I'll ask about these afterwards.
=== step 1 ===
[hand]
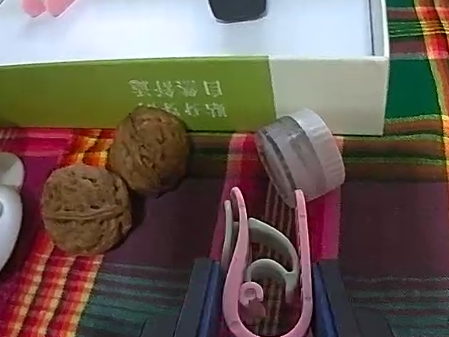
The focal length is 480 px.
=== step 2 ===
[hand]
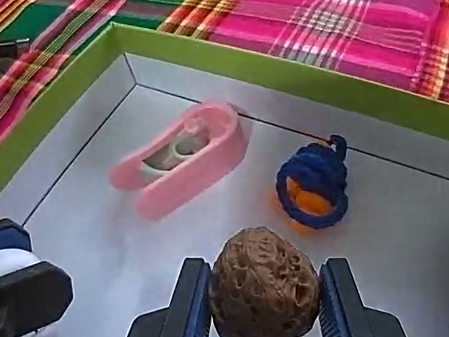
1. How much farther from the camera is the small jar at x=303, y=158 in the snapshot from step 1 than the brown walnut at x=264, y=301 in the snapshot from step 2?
3.4 cm
